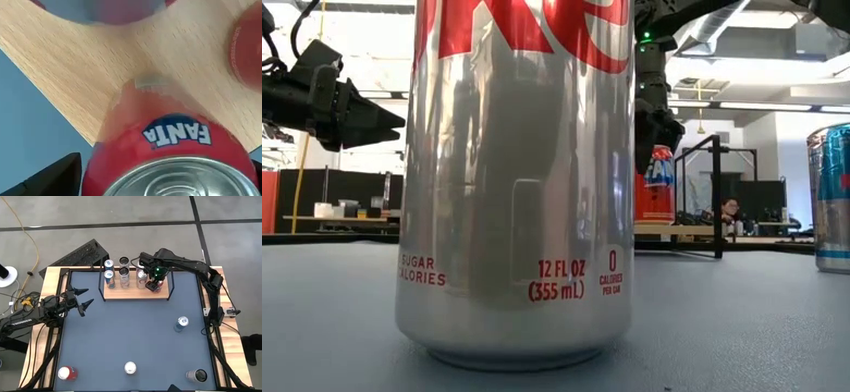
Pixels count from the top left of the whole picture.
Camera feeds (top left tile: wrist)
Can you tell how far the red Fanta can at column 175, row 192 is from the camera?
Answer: 71mm
